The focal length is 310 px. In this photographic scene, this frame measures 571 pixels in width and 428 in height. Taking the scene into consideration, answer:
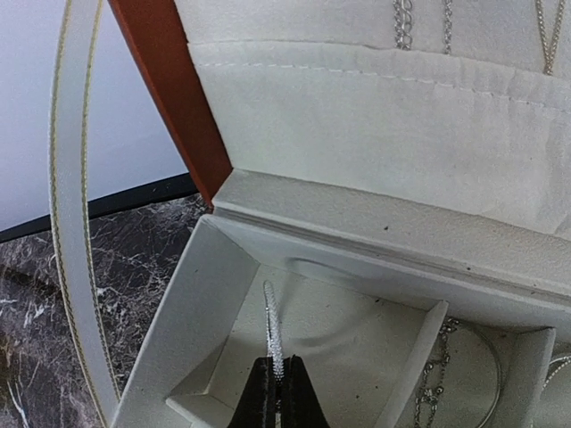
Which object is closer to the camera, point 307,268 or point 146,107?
point 307,268

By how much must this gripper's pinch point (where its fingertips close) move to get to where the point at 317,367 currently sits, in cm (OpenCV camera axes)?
(1.8, 1.9, 3.5)

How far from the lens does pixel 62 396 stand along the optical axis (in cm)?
16.8

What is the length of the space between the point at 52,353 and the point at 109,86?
21.5cm

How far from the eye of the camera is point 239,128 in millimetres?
100

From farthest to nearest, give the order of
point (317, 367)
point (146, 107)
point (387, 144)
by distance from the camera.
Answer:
point (146, 107) > point (317, 367) > point (387, 144)

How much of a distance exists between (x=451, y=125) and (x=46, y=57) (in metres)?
0.201

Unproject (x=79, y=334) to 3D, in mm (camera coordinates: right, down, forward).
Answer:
(-58, 35, 72)

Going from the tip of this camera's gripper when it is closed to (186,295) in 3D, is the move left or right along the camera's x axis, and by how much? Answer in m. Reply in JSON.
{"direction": "left", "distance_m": 0.035}

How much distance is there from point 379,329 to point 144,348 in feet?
0.325

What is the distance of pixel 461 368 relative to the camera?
105mm

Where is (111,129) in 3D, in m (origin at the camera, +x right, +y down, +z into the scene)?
(-0.115, -0.059, 0.186)

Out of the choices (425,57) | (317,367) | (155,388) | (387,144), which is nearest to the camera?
(425,57)

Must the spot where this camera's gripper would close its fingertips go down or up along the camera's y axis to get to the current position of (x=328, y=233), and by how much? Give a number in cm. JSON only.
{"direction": "up", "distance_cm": 4.6}

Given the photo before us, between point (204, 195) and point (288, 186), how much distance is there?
34mm

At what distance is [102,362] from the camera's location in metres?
0.081

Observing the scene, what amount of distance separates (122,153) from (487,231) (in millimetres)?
230

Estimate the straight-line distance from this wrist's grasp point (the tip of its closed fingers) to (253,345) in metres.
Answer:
0.052

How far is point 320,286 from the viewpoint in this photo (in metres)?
0.143

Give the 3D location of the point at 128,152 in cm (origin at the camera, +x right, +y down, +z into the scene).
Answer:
(-11.1, -4.6, 20.8)

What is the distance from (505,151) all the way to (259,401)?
0.089 meters

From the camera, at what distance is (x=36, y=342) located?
0.201 metres

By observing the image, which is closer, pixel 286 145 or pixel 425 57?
pixel 425 57

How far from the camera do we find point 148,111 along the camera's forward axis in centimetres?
17.4

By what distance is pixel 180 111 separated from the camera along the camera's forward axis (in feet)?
0.302

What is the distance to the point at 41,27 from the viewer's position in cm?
10.9

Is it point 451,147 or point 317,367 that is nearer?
point 451,147
